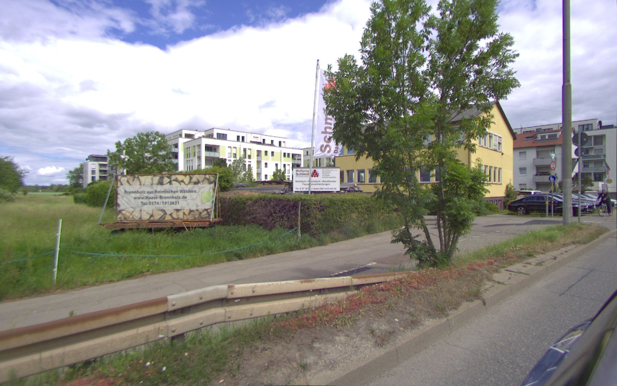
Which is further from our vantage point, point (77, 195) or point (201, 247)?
point (77, 195)

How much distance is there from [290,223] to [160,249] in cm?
515

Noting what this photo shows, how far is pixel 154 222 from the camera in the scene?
605 inches

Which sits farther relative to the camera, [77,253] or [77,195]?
[77,195]

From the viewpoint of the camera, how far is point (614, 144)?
71.6 meters

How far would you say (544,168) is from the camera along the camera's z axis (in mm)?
53596

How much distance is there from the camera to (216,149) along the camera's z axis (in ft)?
232

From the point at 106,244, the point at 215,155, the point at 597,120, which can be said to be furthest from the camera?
the point at 597,120

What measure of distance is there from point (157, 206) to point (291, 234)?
22.3 ft

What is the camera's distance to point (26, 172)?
7794 centimetres

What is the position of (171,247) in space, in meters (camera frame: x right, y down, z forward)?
(-4.62, 1.95, 11.07)

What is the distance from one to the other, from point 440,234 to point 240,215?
1191cm

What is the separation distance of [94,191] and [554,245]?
1890 inches

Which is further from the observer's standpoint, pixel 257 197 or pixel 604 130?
pixel 604 130

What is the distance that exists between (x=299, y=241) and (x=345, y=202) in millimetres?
3582

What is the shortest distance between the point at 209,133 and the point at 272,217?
63.4 m

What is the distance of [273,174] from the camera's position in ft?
247

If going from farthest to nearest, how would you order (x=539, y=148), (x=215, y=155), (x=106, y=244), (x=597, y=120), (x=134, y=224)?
(x=597, y=120), (x=215, y=155), (x=539, y=148), (x=134, y=224), (x=106, y=244)

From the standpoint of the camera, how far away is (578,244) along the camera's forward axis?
28.0 feet

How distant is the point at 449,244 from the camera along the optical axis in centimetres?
1187

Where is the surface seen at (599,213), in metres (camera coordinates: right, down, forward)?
(19.58, 1.57, 21.18)

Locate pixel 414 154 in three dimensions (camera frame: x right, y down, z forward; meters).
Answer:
(1.67, -0.51, 4.86)

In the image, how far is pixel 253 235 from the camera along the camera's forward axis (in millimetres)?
12811
